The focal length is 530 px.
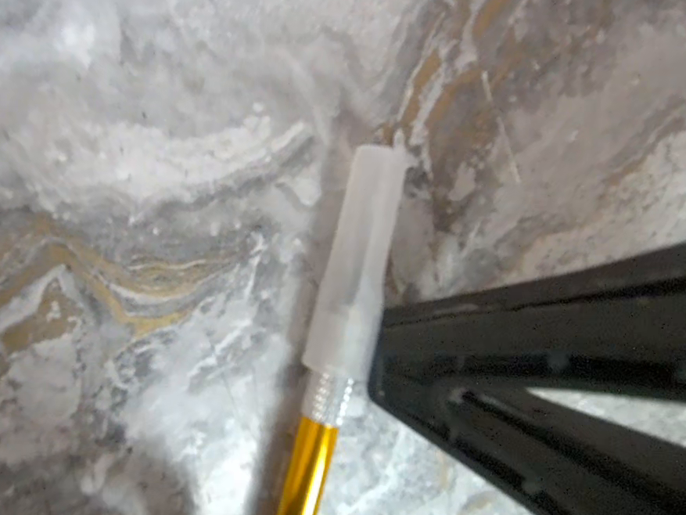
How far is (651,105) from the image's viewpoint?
166mm

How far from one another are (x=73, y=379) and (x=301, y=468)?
0.048 metres

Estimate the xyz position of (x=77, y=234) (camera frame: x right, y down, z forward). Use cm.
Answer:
(-4.3, -0.4, 7.8)

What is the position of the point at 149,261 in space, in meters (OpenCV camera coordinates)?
(-0.034, 0.001, 0.086)

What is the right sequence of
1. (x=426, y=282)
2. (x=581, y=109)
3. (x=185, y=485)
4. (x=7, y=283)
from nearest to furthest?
(x=7, y=283), (x=185, y=485), (x=426, y=282), (x=581, y=109)

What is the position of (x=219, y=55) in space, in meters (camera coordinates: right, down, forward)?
(-0.022, -0.034, 0.091)

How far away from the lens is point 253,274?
99 mm

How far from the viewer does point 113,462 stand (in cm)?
8.5

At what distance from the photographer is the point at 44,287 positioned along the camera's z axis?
0.248 feet

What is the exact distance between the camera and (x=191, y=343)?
0.092m

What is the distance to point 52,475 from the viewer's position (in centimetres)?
7.8

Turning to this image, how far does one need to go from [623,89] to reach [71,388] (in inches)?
5.86

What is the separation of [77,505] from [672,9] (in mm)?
181

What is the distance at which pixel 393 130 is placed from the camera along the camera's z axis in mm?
116

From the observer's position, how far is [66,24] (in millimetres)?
75

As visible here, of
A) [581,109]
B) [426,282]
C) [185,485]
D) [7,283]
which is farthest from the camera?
[581,109]

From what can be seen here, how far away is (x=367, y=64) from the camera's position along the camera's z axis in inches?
4.37

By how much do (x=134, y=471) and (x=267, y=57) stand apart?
7.5cm

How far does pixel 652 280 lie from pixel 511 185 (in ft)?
0.161

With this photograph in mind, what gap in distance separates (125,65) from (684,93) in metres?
0.153

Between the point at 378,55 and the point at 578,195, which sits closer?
the point at 378,55

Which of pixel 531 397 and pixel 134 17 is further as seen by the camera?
pixel 531 397

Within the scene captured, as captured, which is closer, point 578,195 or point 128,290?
point 128,290
